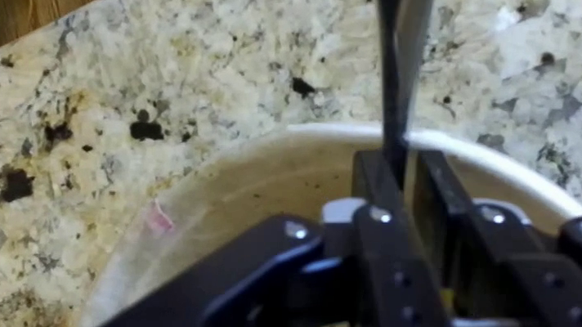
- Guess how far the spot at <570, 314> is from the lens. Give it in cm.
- ~9.3 cm.
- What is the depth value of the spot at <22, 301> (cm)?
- ~30.7 cm.
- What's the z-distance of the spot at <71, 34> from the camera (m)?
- ~0.294 m.
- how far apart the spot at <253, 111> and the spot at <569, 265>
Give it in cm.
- ~17.6 cm.
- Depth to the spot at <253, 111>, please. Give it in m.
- ~0.265 m.
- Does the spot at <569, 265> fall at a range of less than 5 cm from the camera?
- No.
